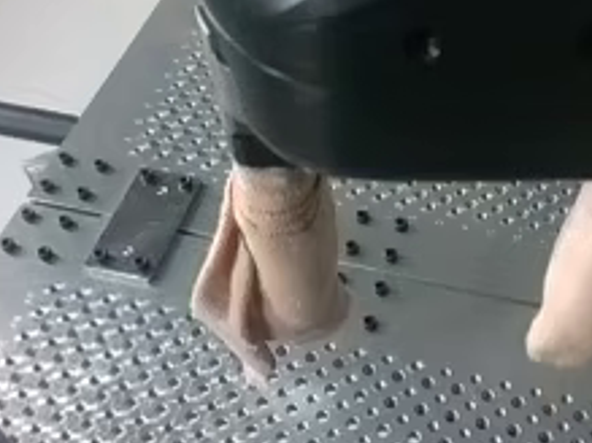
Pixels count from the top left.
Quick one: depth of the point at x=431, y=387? 52.8 cm
